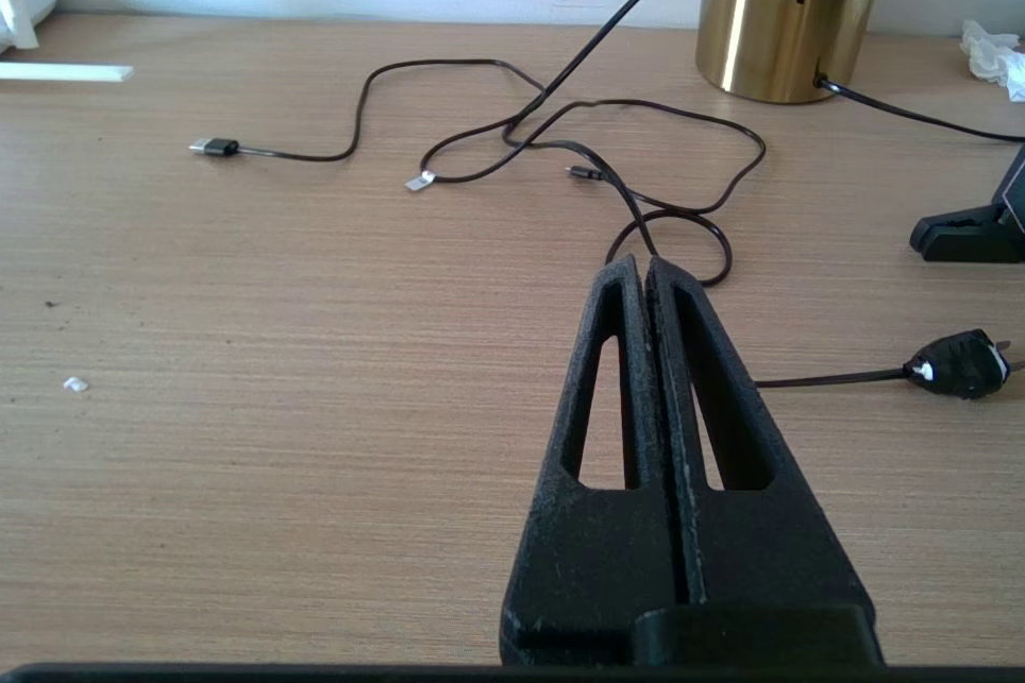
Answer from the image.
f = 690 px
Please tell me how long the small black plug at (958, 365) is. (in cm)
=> 4.8
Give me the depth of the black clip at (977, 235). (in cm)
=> 40.5
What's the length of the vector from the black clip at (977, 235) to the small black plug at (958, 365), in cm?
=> 10.6
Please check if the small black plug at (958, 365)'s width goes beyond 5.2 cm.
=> no
